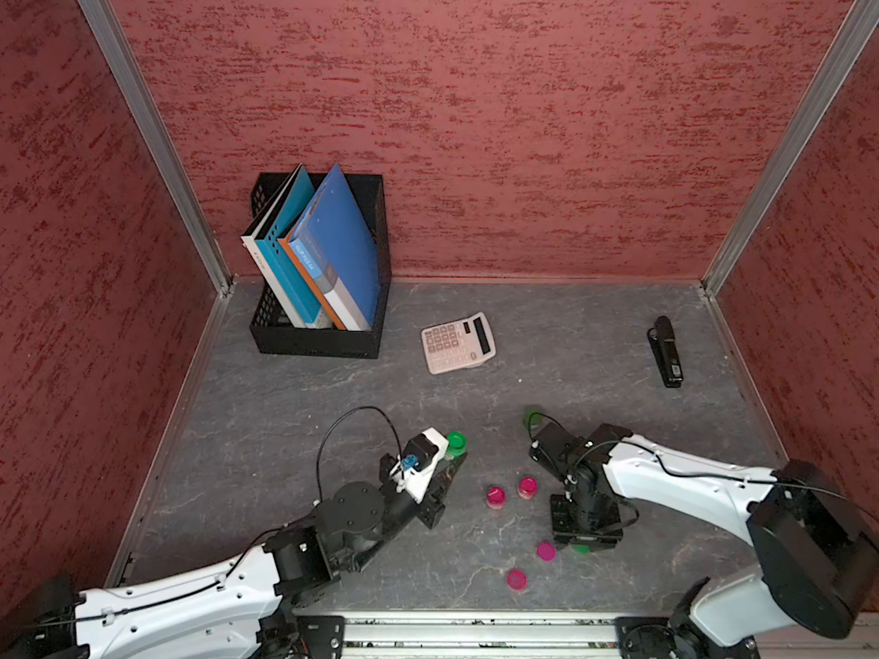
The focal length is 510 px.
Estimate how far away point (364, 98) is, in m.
0.923
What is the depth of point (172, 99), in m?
0.927
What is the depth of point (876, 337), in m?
0.800
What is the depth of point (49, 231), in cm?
72.7
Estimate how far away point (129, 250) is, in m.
0.910
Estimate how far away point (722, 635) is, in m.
0.616
